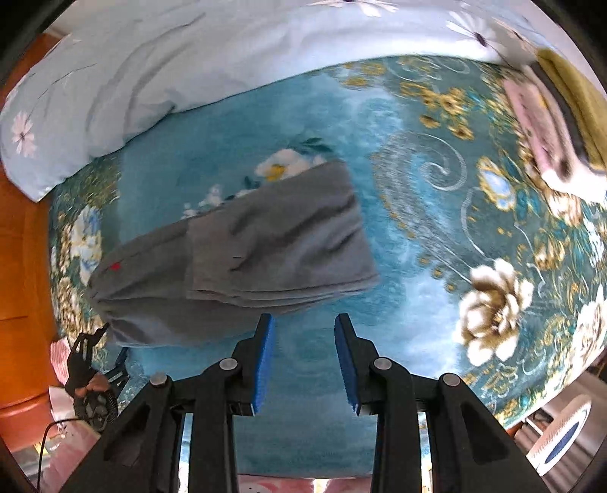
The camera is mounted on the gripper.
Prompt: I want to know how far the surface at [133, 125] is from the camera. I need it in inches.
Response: 12.8

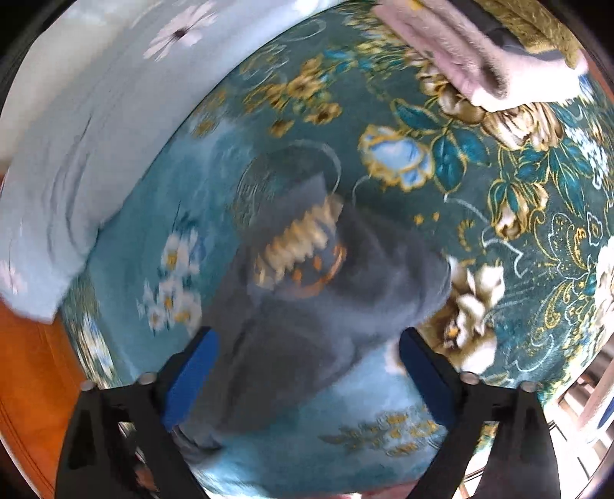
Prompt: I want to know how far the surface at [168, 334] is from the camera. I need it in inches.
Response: 13.8

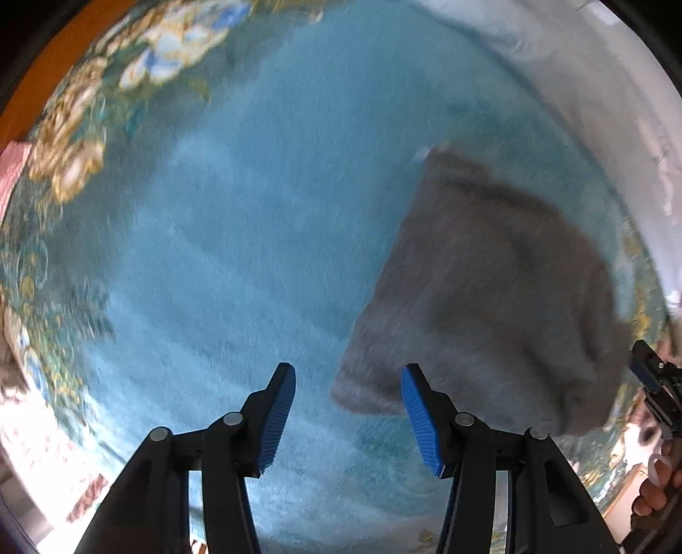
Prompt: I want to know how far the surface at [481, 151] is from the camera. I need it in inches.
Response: 7.2

